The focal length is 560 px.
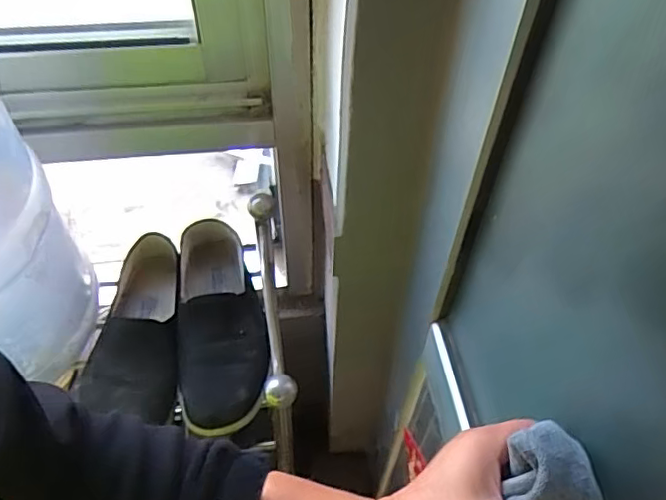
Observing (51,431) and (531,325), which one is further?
(531,325)

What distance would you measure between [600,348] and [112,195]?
33.39 inches

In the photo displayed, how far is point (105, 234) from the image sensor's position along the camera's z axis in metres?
1.064

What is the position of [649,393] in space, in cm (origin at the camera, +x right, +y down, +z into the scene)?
(29.8, 13.6, 52.3)

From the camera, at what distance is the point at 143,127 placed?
0.639 metres

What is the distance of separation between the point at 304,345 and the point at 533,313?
50.1cm

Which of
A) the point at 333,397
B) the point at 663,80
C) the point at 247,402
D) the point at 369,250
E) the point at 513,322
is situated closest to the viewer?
the point at 663,80

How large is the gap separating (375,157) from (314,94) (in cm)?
10.5

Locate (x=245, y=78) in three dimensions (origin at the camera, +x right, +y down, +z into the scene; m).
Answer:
(-0.097, -0.189, 0.620)

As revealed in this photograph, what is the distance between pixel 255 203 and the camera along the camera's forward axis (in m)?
0.647

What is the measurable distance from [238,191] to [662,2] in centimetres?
141.9

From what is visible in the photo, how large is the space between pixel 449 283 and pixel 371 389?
319 mm

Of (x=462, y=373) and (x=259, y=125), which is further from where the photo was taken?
(x=259, y=125)

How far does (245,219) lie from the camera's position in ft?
5.495

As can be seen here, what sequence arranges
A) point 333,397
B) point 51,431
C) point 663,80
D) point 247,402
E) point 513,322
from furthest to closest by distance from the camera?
point 333,397, point 247,402, point 513,322, point 663,80, point 51,431

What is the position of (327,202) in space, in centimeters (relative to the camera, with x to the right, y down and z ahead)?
(-0.7, -5.7, 67.0)

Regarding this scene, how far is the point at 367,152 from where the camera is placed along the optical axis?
591mm

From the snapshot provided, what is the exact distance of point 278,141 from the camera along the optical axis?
0.676m

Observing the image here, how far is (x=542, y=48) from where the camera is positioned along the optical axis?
315 millimetres

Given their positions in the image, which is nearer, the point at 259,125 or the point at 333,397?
the point at 259,125

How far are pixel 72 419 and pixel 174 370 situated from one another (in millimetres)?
317

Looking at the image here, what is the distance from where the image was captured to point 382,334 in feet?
2.343

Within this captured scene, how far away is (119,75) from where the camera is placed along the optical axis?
23.87 inches
